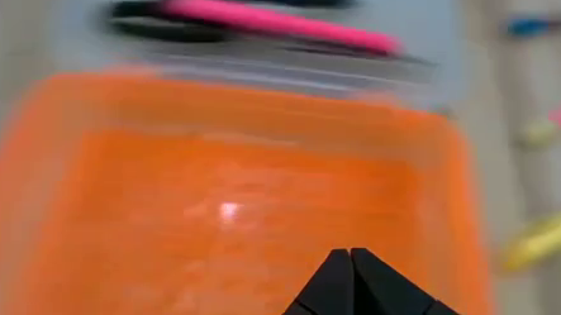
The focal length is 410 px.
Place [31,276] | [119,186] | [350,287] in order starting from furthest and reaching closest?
[119,186] → [31,276] → [350,287]

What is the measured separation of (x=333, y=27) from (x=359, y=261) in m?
0.19

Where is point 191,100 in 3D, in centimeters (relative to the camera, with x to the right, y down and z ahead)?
(-5.0, -3.2, 24.2)

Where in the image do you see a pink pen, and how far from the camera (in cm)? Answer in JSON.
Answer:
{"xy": [281, 19], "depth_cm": 25.3}

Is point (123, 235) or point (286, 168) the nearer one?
point (123, 235)

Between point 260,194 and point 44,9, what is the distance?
191mm

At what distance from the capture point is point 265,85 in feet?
0.83

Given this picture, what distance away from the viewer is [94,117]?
9.31 inches

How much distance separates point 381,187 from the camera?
0.22 metres

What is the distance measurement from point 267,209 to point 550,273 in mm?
154

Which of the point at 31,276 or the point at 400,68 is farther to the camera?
the point at 400,68

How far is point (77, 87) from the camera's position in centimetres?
24.2

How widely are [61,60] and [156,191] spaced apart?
0.11 metres

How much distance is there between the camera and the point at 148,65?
0.846 ft

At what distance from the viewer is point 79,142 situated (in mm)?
229

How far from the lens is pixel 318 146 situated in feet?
0.77

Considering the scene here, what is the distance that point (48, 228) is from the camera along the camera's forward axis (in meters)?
0.20

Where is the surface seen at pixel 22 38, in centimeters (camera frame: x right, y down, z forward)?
(-15.8, -7.3, 26.8)
